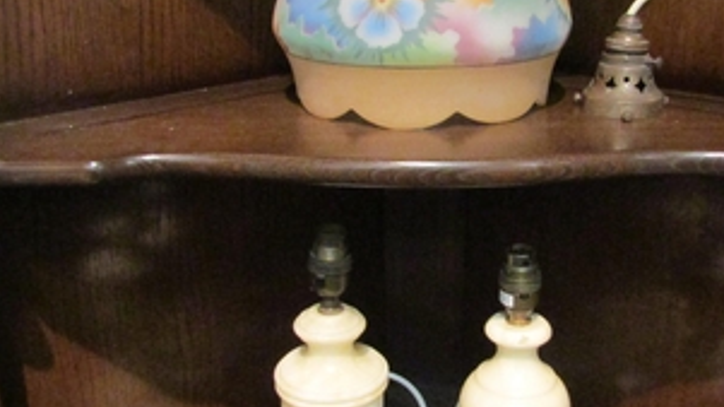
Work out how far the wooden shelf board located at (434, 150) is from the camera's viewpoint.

94.3 centimeters

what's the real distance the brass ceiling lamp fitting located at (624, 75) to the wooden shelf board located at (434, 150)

19.3 centimeters

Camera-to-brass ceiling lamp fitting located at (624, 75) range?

103.2 centimeters

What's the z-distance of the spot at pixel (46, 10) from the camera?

102.5 centimeters

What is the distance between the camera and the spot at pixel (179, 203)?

114.1 centimeters

